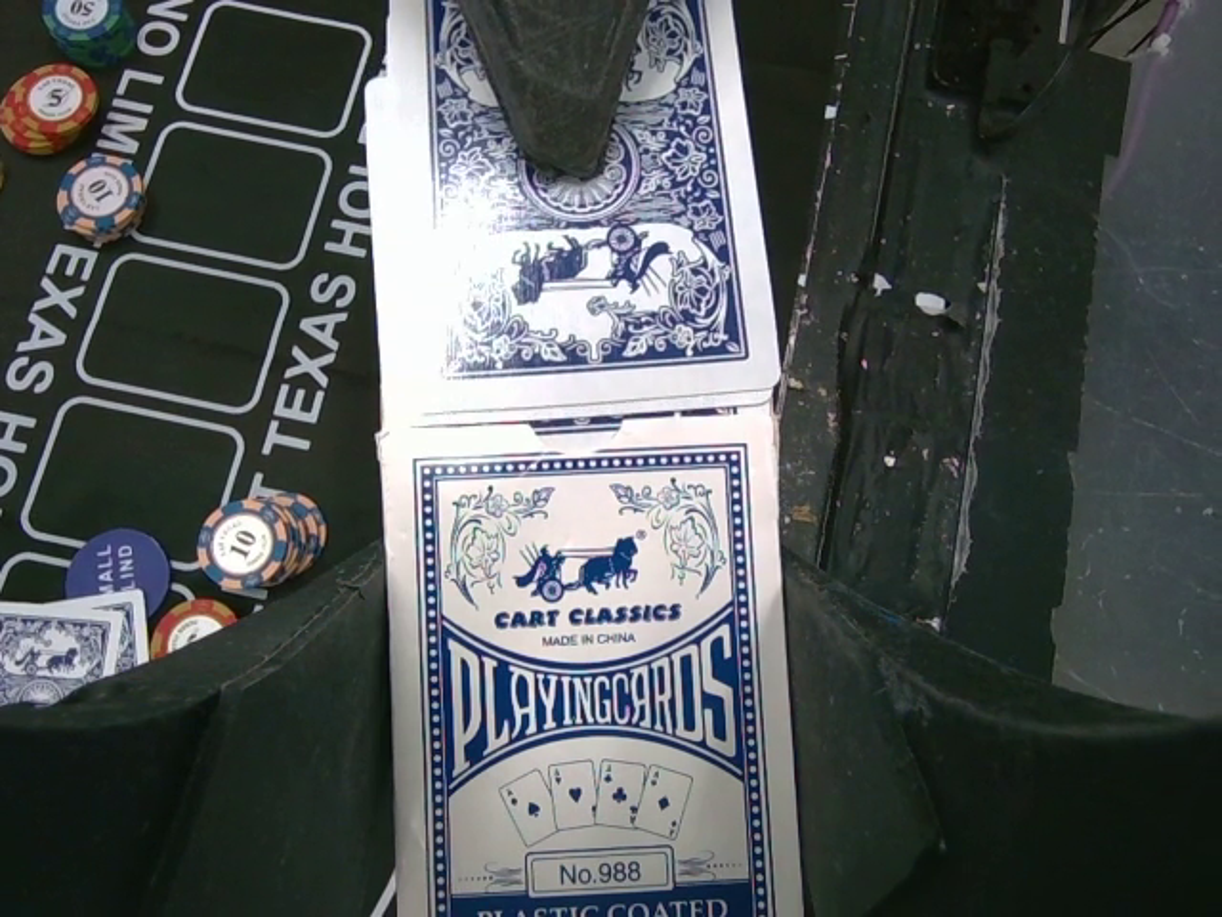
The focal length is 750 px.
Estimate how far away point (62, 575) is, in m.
0.350
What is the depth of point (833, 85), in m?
0.422
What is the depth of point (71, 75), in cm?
38.4
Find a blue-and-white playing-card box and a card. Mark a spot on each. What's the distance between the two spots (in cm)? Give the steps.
Blue-and-white playing-card box: pixel (596, 746), depth ≈ 11.5 cm
Card: pixel (621, 778), depth ≈ 11.5 cm
Difference in the image plane ≈ 0.6 cm
Depth difference = 11.5 - 11.5 = 0.0 cm
Total distance = sqrt(difference in the image plane^2 + depth difference^2) = sqrt(0.6^2 + 0.0^2) = 0.6 cm
